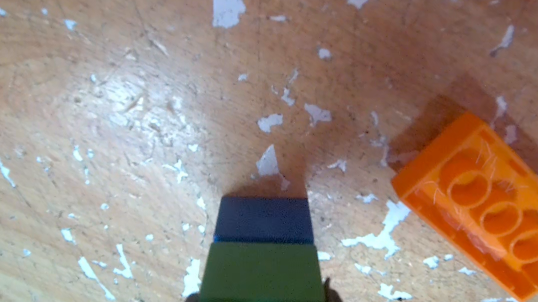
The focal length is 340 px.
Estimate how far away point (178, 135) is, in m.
0.115
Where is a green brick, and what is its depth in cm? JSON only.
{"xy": [263, 293], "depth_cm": 8.3}
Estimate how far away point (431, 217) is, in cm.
10.7
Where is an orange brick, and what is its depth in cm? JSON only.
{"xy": [467, 184], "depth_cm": 10.5}
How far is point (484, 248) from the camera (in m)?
0.113
